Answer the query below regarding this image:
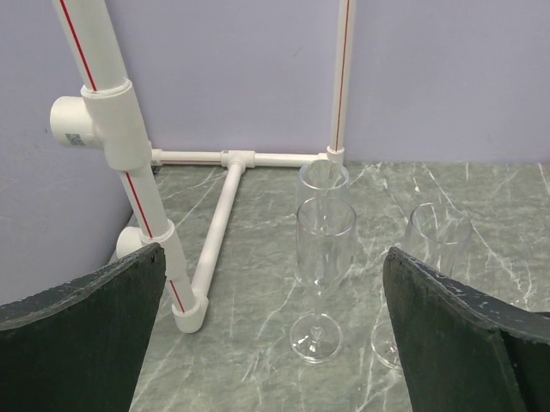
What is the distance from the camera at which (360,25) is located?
596 mm

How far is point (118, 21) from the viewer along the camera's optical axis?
616 mm

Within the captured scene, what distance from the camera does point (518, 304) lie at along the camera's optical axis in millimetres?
493

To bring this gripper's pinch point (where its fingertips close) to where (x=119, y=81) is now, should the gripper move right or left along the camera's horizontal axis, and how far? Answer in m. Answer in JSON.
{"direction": "left", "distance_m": 0.104}

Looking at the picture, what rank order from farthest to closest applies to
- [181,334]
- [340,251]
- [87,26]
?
[181,334]
[340,251]
[87,26]

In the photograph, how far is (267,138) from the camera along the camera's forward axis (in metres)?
0.745

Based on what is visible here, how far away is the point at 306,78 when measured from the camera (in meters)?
0.660

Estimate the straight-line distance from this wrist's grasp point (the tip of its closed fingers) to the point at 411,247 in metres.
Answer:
0.226

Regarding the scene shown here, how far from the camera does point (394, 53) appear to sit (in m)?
0.620

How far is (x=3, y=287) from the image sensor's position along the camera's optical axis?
16.03 inches

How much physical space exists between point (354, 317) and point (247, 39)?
1.550ft

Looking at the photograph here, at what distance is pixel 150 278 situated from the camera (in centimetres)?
13.3

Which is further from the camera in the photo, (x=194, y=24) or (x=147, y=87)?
(x=147, y=87)

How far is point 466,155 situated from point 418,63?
0.232m

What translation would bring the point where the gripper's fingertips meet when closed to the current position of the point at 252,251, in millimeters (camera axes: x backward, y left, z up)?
(-433, 35, -54)

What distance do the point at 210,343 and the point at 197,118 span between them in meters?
0.434

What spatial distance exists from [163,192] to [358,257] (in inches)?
14.78

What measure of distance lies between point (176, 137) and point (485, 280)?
0.607 metres

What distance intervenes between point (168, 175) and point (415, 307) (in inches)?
26.90

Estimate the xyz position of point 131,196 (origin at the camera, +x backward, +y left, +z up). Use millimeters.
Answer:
(-314, 119, 8)

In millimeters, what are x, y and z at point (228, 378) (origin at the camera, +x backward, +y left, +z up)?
(-432, 54, -202)

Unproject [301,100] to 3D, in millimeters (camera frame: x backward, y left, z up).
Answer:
(-688, -49, 195)

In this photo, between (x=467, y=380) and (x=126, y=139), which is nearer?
(x=467, y=380)

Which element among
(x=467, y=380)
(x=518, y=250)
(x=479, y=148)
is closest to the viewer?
(x=467, y=380)

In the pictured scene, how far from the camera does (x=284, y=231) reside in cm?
61.3

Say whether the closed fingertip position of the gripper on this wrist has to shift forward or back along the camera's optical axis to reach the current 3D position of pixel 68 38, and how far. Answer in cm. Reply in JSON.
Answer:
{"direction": "forward", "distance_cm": 8.0}
